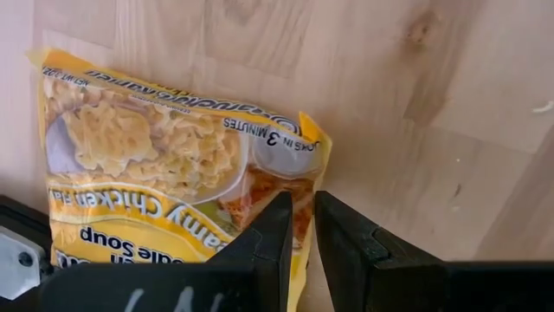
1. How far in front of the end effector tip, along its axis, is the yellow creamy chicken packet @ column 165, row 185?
6 mm
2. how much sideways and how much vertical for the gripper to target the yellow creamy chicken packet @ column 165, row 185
56 mm to the left, then 6 mm up
